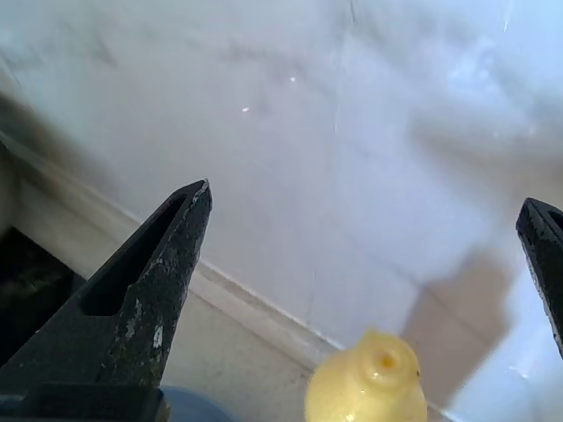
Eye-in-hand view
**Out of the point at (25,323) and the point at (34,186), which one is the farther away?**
point at (34,186)

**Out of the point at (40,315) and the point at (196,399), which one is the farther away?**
point at (40,315)

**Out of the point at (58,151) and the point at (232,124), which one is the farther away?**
point at (58,151)

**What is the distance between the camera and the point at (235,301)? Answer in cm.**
42.0

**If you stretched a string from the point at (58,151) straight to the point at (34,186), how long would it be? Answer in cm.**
10.7

